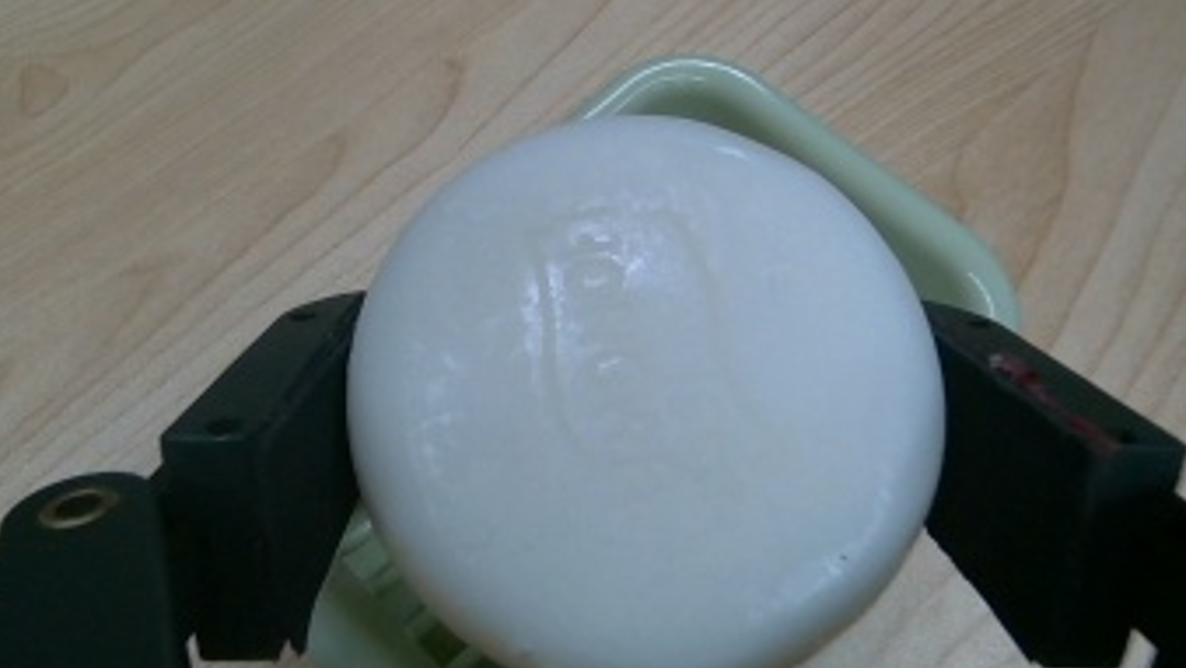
What's the actual width across the round white soap bar?
=> 6.0 centimeters
How far does the round white soap bar lie from the point of view of this shot?
=> 7.4 centimeters
